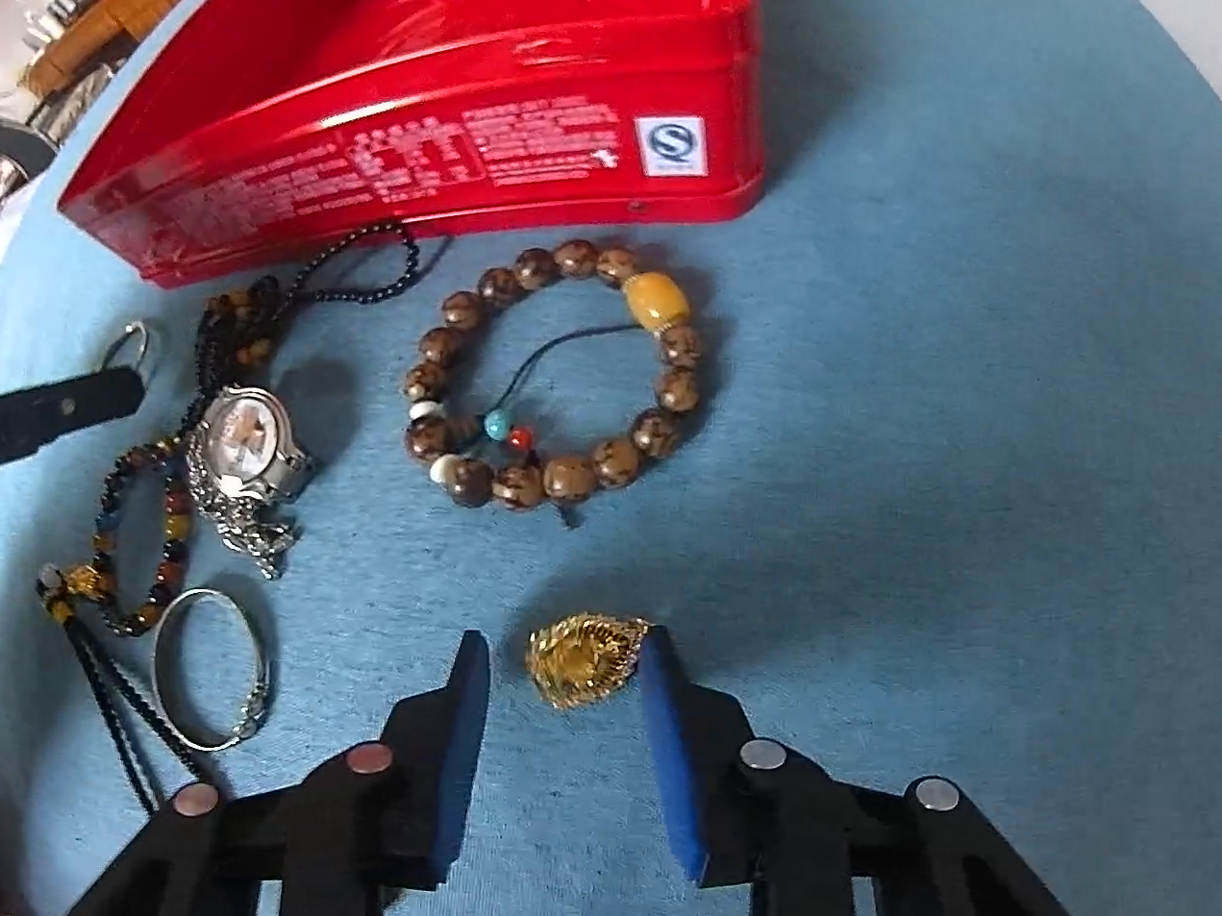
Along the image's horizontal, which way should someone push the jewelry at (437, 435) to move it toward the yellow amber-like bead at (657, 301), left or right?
Right.
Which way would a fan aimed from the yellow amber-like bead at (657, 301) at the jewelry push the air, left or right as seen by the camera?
Left.
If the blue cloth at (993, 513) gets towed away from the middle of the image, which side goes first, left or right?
Right.
